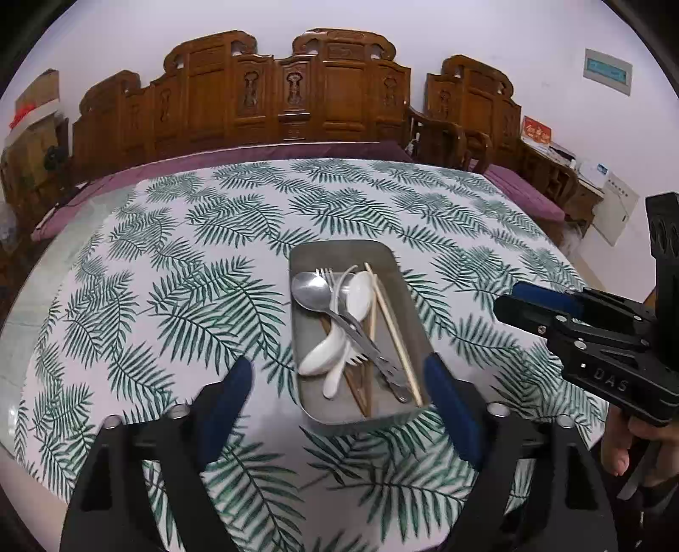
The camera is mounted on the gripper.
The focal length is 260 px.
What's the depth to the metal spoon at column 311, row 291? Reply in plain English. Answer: The metal spoon at column 311, row 291 lies at roughly 28 cm from the camera.
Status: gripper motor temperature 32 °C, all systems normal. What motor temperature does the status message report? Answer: 32 °C
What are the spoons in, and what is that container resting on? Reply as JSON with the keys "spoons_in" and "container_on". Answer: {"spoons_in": "gray tray", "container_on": "table with a leaf-patterned cover"}
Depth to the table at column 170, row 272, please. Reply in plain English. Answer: The distance from the camera to the table at column 170, row 272 comes out to 33 cm.
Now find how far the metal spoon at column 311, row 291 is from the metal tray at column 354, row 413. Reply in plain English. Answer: The direct distance between the metal tray at column 354, row 413 and the metal spoon at column 311, row 291 works out to 13 cm.
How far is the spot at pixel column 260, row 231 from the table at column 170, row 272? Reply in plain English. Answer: Measured point to point, the spot at pixel column 260, row 231 and the table at column 170, row 272 are 16 cm apart.
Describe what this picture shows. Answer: A gray tray of spoons, forks and chopsticks sits on a table with a leaf-patterned cover, with gripper jaws at the front and carved wooden seating behind.
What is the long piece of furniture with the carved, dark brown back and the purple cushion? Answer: It is a carved wooden bench or sofa.
